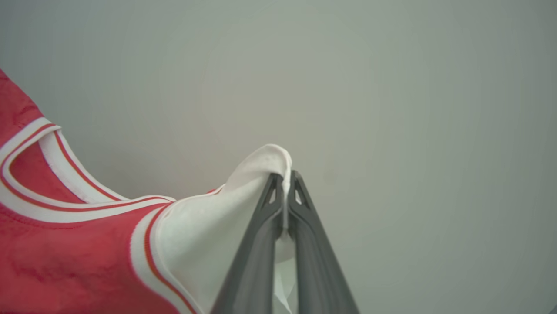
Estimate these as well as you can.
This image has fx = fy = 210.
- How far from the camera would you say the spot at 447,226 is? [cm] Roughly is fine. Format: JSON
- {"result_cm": 31}
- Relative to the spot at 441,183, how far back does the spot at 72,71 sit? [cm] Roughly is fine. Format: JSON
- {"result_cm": 5}
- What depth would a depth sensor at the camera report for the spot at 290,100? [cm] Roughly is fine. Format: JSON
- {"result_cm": 33}
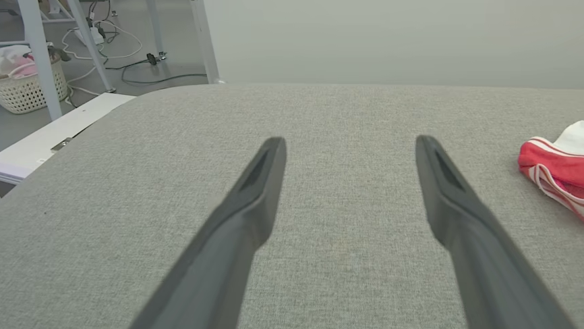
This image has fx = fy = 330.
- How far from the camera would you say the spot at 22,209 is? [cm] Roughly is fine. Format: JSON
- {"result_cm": 32}
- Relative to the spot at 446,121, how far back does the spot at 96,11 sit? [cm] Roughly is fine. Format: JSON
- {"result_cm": 206}
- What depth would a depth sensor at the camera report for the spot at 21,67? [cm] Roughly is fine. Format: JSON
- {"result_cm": 118}
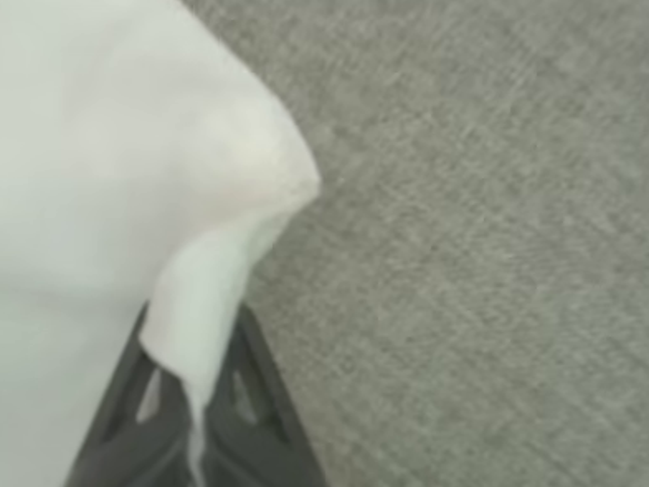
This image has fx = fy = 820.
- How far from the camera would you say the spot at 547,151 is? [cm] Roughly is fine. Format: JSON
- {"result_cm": 13}
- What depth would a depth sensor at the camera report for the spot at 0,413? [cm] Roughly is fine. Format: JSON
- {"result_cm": 10}
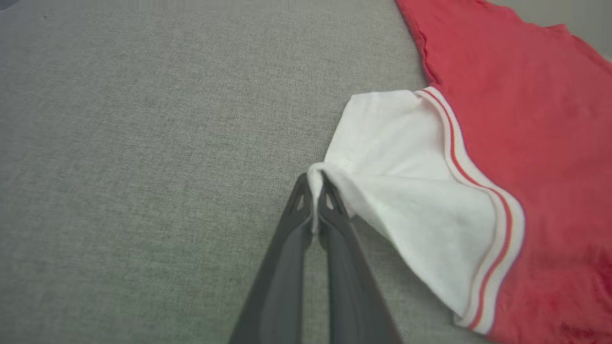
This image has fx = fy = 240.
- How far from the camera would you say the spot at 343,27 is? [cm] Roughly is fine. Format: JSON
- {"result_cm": 22}
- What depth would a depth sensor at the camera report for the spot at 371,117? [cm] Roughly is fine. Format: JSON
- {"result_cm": 16}
